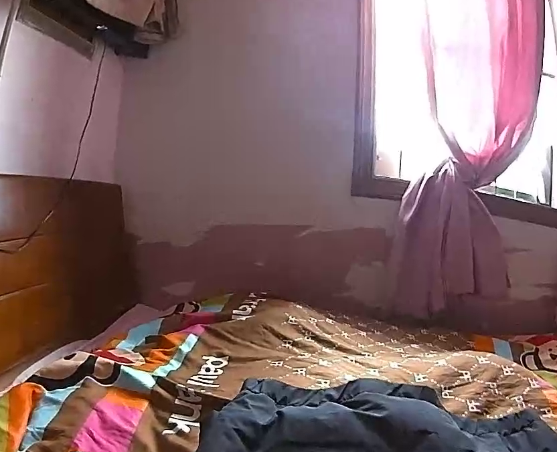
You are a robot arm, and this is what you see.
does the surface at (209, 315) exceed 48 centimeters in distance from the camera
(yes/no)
yes
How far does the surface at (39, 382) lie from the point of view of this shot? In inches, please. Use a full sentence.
The depth of the surface at (39, 382) is 28 inches.
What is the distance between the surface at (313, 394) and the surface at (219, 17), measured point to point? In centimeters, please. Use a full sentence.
The surface at (219, 17) lies at a distance from the surface at (313, 394) of about 166 centimeters.
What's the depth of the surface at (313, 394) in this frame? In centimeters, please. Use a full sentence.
The surface at (313, 394) has a depth from the camera of 53 centimeters.
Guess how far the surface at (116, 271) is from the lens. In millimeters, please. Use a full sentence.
The range from the camera to the surface at (116, 271) is 1518 millimeters.
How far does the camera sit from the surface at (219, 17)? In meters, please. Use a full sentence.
From the viewpoint of this photo, the surface at (219, 17) is 1.66 meters away.
